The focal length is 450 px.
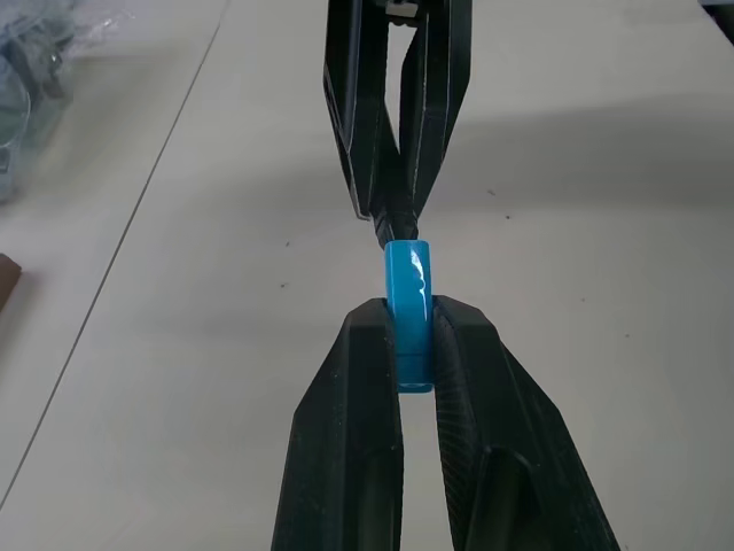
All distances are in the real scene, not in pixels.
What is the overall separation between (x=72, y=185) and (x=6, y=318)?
96mm

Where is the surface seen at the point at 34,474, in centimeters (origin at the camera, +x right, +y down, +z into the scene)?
(-13.7, 8.2, 18.5)

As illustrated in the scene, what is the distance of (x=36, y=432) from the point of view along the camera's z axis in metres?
0.20

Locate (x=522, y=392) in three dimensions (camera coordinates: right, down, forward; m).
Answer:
(0.024, 0.018, 0.068)

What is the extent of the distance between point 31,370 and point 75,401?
0.03m

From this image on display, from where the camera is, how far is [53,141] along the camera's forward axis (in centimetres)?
30.9

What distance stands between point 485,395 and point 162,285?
0.682 feet

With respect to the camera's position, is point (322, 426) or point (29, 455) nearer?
point (322, 426)

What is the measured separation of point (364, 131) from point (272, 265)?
5.10 inches

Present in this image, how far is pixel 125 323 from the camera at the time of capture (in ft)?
0.73

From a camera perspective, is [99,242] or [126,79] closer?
[99,242]

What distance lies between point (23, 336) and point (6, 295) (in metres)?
0.03

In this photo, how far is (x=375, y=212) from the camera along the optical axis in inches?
4.53

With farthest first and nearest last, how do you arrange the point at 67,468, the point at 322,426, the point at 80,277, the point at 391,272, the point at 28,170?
1. the point at 28,170
2. the point at 80,277
3. the point at 67,468
4. the point at 391,272
5. the point at 322,426

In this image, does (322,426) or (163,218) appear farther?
(163,218)

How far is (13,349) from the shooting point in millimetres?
220

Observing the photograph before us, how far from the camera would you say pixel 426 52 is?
0.12 m

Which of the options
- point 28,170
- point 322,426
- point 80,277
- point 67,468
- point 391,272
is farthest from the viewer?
point 28,170

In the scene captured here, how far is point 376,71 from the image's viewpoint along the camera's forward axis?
0.12 meters

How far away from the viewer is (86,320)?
22.6cm

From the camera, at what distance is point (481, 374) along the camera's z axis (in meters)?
0.07

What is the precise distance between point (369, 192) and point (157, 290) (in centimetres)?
16.2

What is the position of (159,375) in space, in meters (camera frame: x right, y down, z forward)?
(-0.094, 0.045, 0.203)
